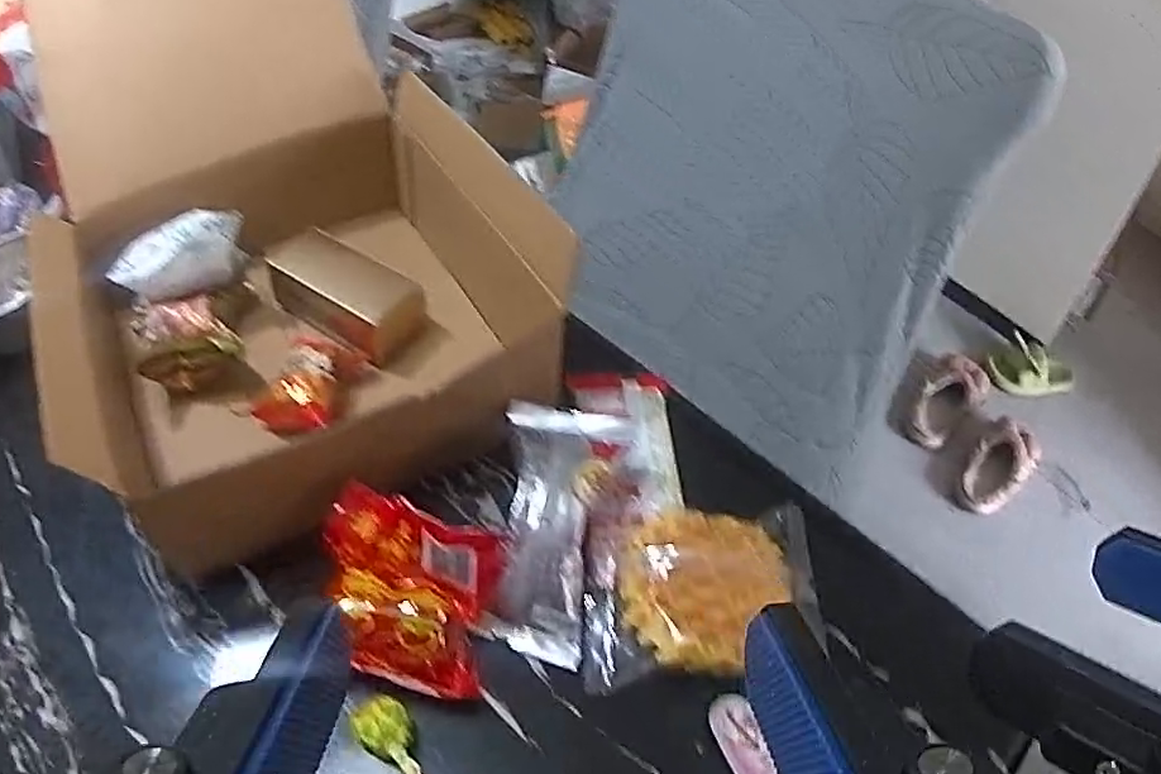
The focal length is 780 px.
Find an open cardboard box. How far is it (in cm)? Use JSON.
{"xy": [278, 261], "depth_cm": 46.9}
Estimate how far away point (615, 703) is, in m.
0.351
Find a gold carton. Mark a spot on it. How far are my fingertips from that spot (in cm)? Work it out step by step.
Where the fingertips would meet: at (537, 612), depth ≈ 13.1 cm
Gold carton: at (348, 305), depth ≈ 44.4 cm
Ahead = object depth − fingertip depth = 44.4 − 13.1 = 31.3 cm
Right of the fingertips ≈ -11.2 cm
Down from the fingertips ≈ -9.6 cm
Total distance = √(ahead² + right² + down²) = √(31.3² + (-11.2)² + (-9.6)²) = 34.6 cm
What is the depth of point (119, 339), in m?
0.471
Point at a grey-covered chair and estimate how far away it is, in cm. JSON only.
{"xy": [797, 185], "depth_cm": 66.1}
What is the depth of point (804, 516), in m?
0.422
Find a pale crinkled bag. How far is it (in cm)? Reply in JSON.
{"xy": [177, 248], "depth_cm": 42.3}
